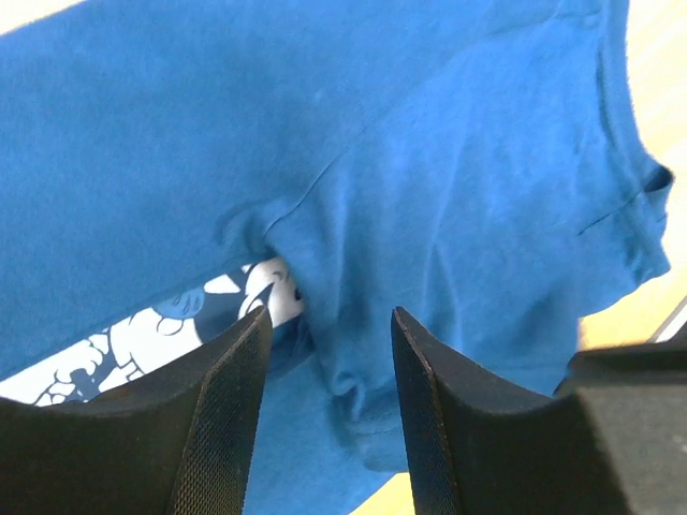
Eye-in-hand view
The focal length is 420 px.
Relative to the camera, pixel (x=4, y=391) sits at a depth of 0.13 meters.
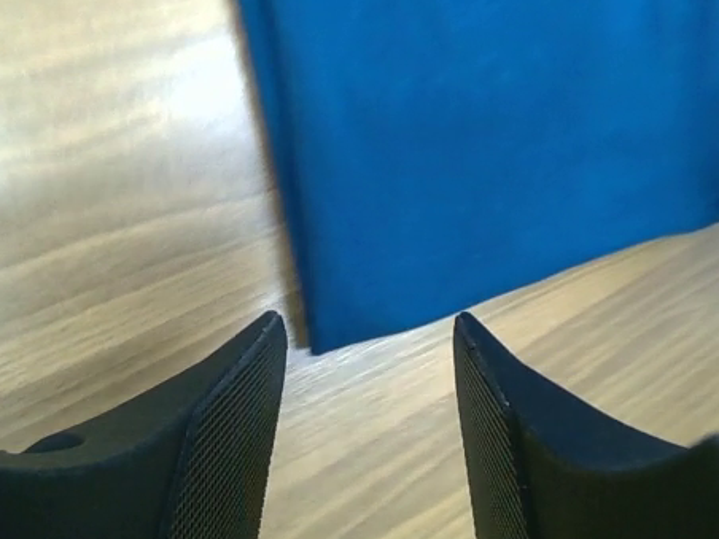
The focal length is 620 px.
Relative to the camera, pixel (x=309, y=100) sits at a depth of 0.19 meters.
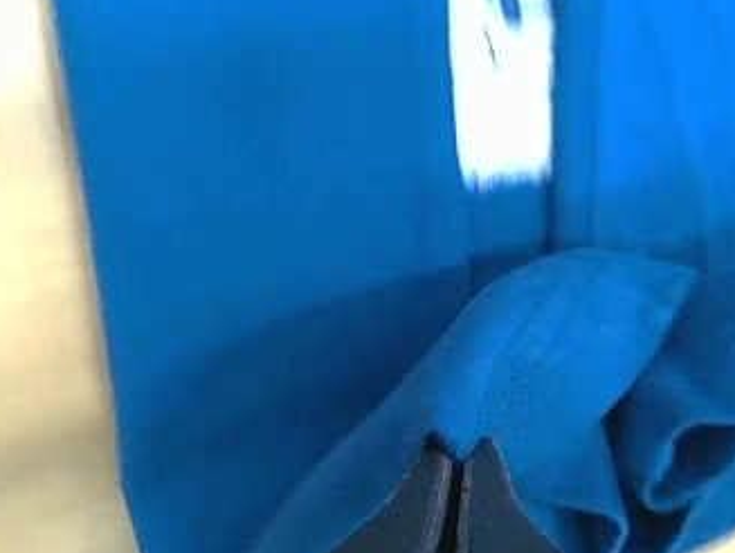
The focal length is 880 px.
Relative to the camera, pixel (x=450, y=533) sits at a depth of 0.11 meters.
